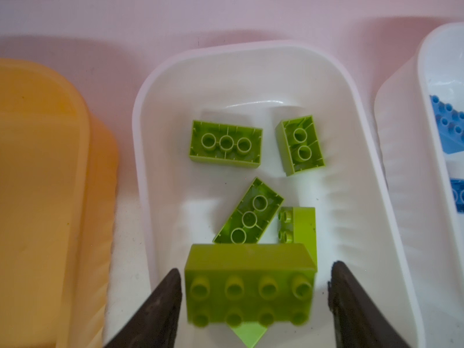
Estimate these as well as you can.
Along the image's horizontal, which way should someone push the green lego at (222, 144) to move it toward the studs-up blue brick at (456, 126), left or right? Format: JSON
Answer: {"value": "right"}
If this photo were flipped top-to-bottom, would the studs-up blue brick at (456, 126) be to the right or left of the green brick at (243, 228)? Format: JSON
Answer: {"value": "right"}
Rotate this image 180 degrees: would the studs-up blue brick at (456, 126) then appear lower than the green brick at (243, 228)? Format: JSON
Answer: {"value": "yes"}
